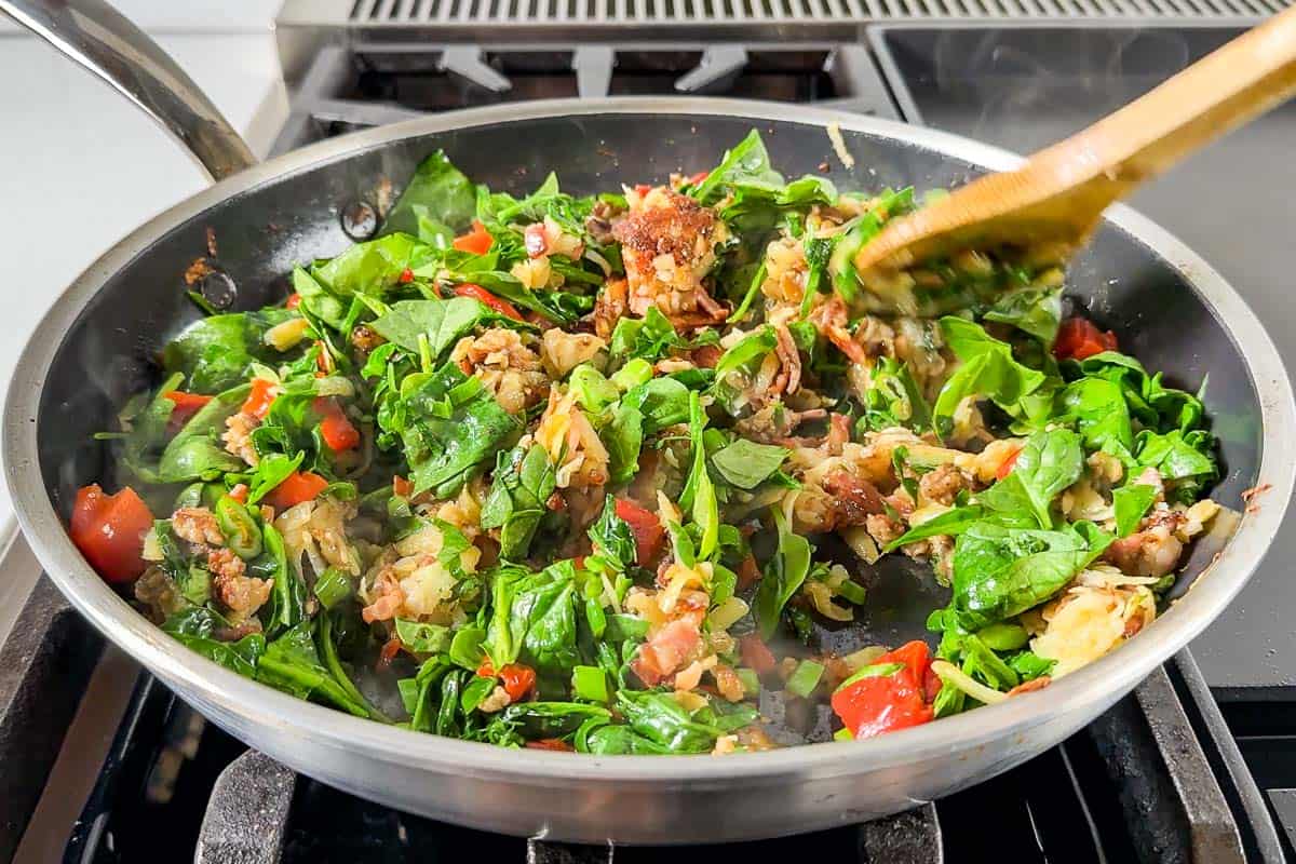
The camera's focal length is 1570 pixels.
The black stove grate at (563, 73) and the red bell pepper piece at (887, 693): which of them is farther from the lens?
The black stove grate

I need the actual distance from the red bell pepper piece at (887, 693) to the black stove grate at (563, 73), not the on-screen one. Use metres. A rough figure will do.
0.30 m

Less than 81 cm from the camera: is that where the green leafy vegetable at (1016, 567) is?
Yes

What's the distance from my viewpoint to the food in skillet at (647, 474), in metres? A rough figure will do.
0.37 m

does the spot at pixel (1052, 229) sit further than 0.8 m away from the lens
No

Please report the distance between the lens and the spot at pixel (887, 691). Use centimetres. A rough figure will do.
33 cm

